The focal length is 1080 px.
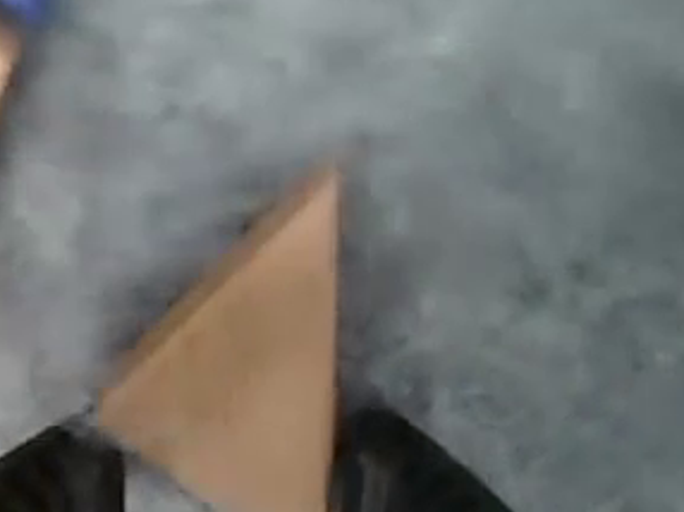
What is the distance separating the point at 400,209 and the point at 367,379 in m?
0.019

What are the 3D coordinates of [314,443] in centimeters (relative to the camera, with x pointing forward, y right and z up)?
(11.4, -0.3, -1.9)

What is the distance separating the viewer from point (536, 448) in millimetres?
122

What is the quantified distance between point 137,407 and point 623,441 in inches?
2.05

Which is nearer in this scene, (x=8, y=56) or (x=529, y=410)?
(x=8, y=56)

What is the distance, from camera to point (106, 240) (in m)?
0.107

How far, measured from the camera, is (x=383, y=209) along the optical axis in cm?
10.9

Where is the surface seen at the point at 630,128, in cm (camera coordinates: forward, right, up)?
(10.8, 2.7, 1.2)

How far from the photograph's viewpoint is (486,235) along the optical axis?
0.365ft

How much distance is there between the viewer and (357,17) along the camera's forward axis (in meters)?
0.101

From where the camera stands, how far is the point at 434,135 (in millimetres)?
106

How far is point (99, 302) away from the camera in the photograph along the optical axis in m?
0.109

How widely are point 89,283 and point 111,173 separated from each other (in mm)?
12

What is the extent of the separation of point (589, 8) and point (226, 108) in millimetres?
34

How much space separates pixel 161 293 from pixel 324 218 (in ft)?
0.063

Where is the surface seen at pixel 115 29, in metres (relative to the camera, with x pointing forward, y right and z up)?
(0.099, -0.021, 0.021)

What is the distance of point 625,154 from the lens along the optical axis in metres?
0.109

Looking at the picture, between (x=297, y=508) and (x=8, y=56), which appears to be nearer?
(x=8, y=56)

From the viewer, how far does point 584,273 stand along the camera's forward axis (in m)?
0.114
